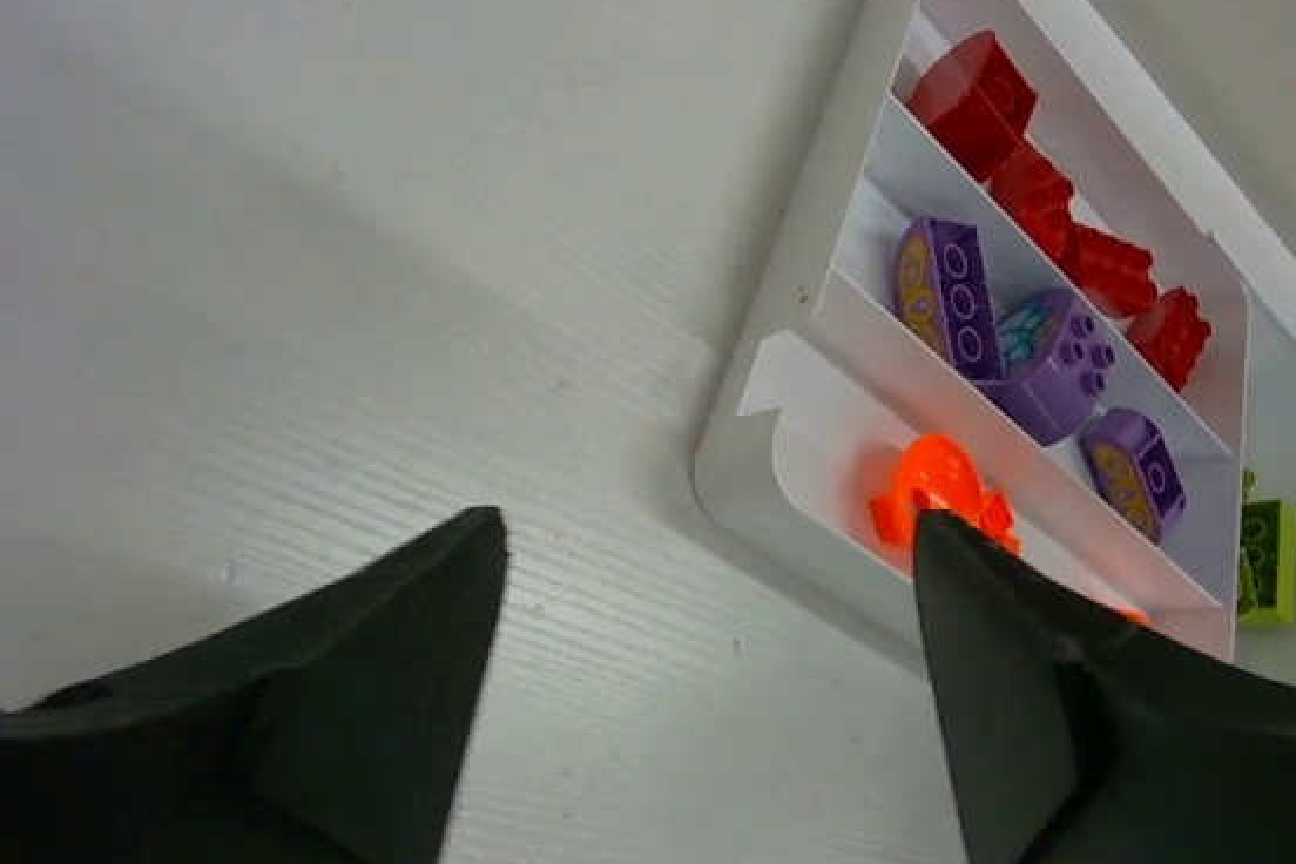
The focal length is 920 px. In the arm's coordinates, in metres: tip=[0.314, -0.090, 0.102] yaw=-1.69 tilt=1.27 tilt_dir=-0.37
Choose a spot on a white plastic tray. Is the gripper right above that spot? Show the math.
White plastic tray: at (832, 390)
Spot straight below the gripper: (471, 588)
Gap right in the image ≈ 0.121 m
Gap up in the image ≈ 0.076 m
Image right, in the arm's axes = (cos(yaw), sin(yaw)) = (cos(-1.69), sin(-1.69)) = (-0.119, -0.993)
Image up, in the arm's axes = (-sin(yaw), cos(yaw)) = (0.993, -0.119)
Move = gap right × image right + gap up × image up = 0.121 × (-0.119, -0.993) + 0.076 × (0.993, -0.119) = (0.061, -0.129) m
Target = tip + move = (0.314, -0.090) + (0.061, -0.129) = (0.375, -0.219) m
Distance to move = √(0.061² + (-0.129)²) = 0.143 m
Lined up (within 0.02 m)? 0.143 ≥ 0.02, so no
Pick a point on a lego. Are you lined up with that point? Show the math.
Lego: at (1057, 355)
Spot straight below the gripper: (471, 588)
Gap right in the image ≈ 0.201 m
Gap up in the image ≈ 0.097 m
Image right, in the arm's axes = (cos(yaw), sin(yaw)) = (cos(-1.69), sin(-1.69)) = (-0.119, -0.993)
Image up, in the arm's axes = (-sin(yaw), cos(yaw)) = (0.993, -0.119)
Move = gap right × image right + gap up × image up = 0.201 × (-0.119, -0.993) + 0.097 × (0.993, -0.119) = (0.072, -0.211) m
Target = tip + move = (0.314, -0.090) + (0.072, -0.211) = (0.386, -0.301) m
Distance to move = √(0.072² + (-0.211)²) = 0.223 m
Lined up (within 0.02 m)? 0.223 ≥ 0.02, so no
